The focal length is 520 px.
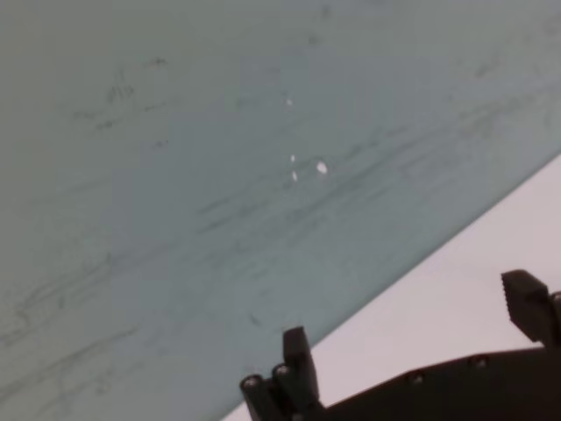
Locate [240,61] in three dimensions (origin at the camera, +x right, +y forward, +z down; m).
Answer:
(-0.033, 0.375, -0.112)

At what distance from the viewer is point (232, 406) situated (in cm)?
38.8

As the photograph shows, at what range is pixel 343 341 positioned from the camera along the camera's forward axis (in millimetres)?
411

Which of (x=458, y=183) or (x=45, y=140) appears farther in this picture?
(x=458, y=183)

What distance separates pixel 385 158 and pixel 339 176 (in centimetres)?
5.2

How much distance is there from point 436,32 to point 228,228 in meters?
0.269

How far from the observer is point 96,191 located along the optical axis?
32.7 cm

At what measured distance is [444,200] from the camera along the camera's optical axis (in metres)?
0.498

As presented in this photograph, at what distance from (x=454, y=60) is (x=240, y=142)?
0.240 m

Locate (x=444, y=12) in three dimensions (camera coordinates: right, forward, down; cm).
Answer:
(14.3, 48.2, -18.8)

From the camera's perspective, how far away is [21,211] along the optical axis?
306mm

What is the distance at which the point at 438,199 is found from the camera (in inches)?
19.42

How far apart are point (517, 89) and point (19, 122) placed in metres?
0.465

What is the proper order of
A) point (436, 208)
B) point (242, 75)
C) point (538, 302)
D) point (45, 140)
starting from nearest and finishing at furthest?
point (538, 302)
point (45, 140)
point (242, 75)
point (436, 208)

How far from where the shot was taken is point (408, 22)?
0.459m

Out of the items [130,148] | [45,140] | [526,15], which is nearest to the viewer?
[45,140]

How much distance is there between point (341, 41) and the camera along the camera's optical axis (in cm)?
42.2

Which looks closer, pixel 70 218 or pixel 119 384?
pixel 70 218

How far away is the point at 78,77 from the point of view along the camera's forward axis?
1.042 feet

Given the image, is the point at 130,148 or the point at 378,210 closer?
the point at 130,148

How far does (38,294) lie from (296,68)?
0.237m

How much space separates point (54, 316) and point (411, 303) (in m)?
0.260

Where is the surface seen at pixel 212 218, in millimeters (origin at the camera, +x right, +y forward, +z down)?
(-52, 370, -1)
